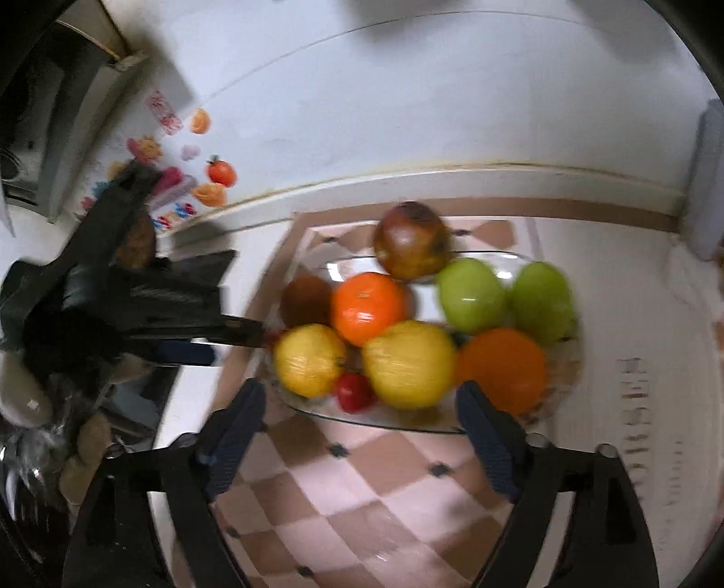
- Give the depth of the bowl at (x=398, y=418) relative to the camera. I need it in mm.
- It's 185mm away.
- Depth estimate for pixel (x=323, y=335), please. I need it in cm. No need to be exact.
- It's about 20cm away.
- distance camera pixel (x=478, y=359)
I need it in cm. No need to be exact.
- About 16cm.
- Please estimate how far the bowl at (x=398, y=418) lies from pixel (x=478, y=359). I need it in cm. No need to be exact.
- 7cm
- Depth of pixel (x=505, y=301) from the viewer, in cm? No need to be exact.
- 18cm from the camera.
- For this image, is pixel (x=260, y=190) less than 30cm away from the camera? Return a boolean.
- False
